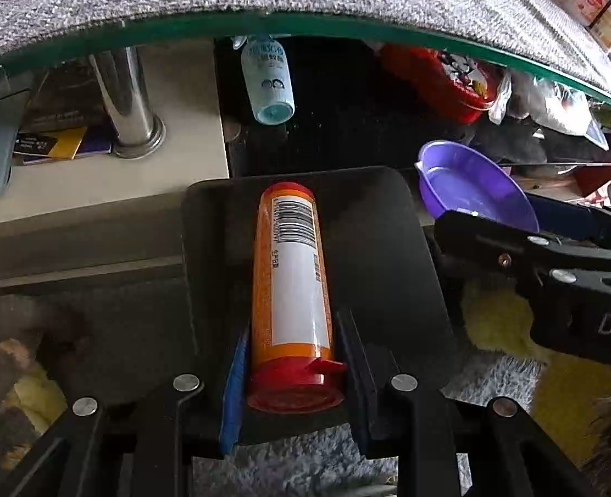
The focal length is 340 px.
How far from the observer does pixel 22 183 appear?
21.5 cm

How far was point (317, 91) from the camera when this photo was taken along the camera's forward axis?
0.331 metres

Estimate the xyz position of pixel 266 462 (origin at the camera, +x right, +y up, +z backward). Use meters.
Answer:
(-0.049, -0.284, -0.382)

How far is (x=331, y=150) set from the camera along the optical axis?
0.307 metres

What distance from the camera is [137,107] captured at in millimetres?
217

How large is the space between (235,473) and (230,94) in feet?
1.489

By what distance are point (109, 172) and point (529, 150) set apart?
53.1 cm

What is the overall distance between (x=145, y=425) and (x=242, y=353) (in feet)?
0.128

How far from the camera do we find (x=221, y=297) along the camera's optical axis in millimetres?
222

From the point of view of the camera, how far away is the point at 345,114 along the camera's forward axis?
0.328 metres

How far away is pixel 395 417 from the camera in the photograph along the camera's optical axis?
0.236ft

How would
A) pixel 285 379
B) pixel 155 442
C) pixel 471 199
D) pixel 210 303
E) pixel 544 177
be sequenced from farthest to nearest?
pixel 544 177
pixel 210 303
pixel 471 199
pixel 285 379
pixel 155 442

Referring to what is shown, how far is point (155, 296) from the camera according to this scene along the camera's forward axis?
40.8 cm

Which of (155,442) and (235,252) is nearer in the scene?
(155,442)

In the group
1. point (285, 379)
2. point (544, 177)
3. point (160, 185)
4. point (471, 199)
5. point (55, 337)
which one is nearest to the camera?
point (285, 379)

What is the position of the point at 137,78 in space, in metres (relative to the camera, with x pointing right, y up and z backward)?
(-0.118, 0.118, -0.195)

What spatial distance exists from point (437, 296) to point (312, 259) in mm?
170

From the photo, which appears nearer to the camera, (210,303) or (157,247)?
(210,303)

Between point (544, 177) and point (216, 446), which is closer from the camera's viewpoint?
point (216, 446)

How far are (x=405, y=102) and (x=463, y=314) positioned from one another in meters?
0.304

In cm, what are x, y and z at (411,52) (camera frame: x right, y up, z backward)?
(12.7, 23.0, -33.8)

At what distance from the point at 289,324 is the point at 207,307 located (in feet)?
0.432

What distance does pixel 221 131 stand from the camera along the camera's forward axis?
28.0 centimetres
